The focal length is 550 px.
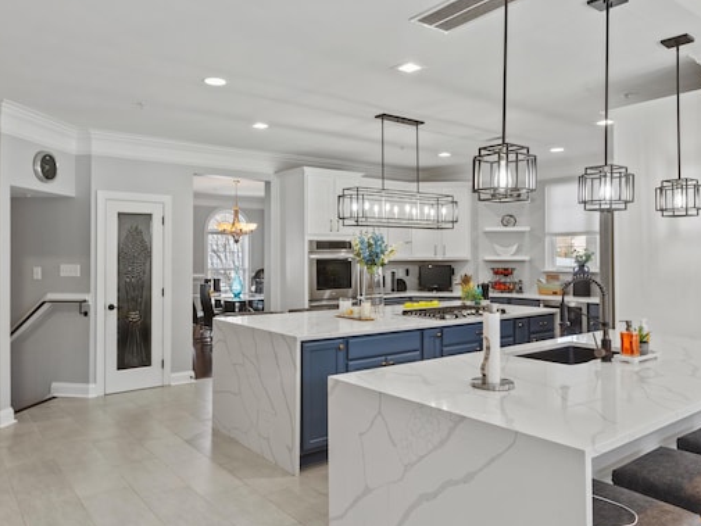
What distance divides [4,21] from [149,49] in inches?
29.7

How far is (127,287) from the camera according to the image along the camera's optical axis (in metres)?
5.66

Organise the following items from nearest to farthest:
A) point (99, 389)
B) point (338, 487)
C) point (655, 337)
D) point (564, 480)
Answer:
point (564, 480)
point (338, 487)
point (655, 337)
point (99, 389)

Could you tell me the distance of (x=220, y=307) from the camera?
32.4 feet

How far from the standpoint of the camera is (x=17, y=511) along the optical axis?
2956 mm

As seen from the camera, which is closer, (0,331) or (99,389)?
(0,331)

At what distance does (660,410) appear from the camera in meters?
1.85

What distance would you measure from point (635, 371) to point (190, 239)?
4756 millimetres

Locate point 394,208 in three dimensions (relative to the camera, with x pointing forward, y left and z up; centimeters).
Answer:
(551, -44, 54)

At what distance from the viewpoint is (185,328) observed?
6.05 m

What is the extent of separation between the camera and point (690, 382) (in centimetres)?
227

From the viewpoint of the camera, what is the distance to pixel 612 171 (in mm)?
2825

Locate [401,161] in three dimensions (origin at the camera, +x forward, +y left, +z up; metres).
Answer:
(7.43, -0.68, 1.36)

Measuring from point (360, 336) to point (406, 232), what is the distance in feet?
13.3

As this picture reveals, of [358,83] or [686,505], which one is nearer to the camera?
[686,505]

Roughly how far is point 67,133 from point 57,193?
583mm

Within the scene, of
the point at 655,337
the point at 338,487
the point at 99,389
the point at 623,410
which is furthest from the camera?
the point at 99,389

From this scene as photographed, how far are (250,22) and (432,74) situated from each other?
4.73ft

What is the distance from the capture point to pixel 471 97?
449cm

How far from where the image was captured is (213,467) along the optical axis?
141 inches

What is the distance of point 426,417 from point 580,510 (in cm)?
57

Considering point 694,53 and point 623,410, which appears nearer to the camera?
point 623,410

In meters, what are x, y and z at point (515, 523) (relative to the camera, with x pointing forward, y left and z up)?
(1.61, -0.48, -0.75)
